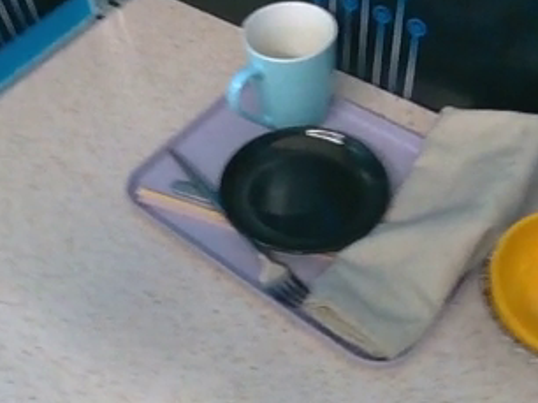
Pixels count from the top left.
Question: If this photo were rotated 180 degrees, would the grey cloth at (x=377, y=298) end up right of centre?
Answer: no

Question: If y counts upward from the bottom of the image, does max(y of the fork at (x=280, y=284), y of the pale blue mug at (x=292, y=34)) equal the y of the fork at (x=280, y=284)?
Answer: no

